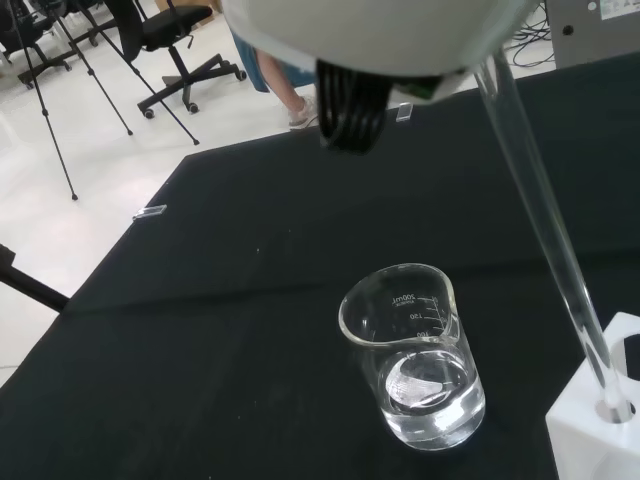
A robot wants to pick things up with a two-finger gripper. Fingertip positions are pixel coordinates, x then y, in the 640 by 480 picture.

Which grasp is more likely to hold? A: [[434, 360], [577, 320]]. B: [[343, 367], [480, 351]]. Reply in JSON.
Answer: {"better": "B", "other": "finger_hits_object"}

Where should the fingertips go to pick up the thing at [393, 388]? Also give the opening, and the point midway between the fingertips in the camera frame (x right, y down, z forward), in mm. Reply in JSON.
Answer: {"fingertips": [[338, 355], [482, 320]], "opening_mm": 87, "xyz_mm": [50, 57, 358]}

